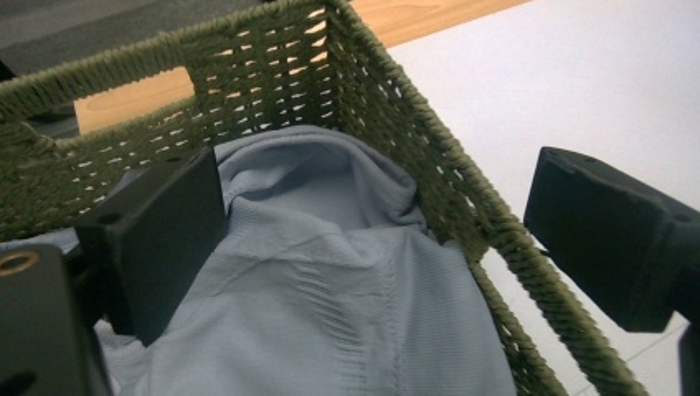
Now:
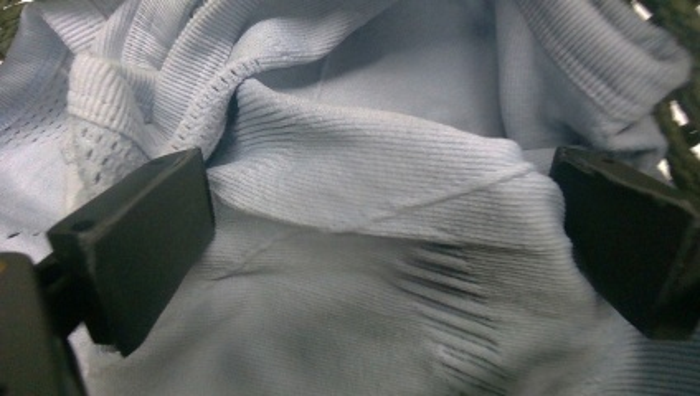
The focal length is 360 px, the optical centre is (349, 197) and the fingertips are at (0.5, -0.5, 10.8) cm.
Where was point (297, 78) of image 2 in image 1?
[261, 196]
